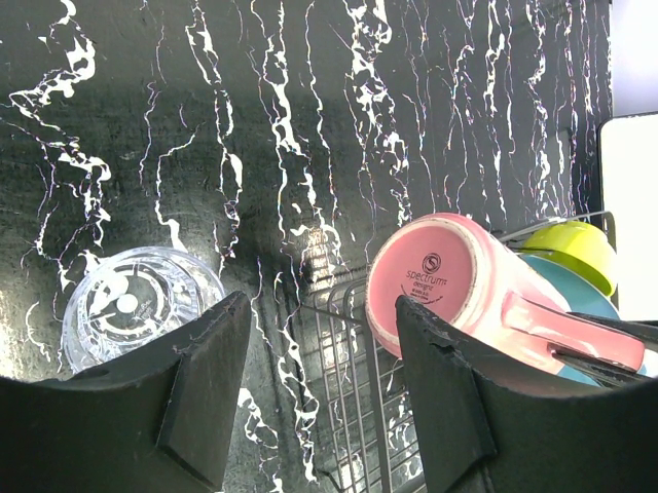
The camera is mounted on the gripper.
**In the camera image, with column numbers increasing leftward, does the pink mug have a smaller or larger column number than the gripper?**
Smaller.

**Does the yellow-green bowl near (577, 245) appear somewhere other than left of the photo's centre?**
Yes.

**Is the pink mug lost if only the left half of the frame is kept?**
Yes.

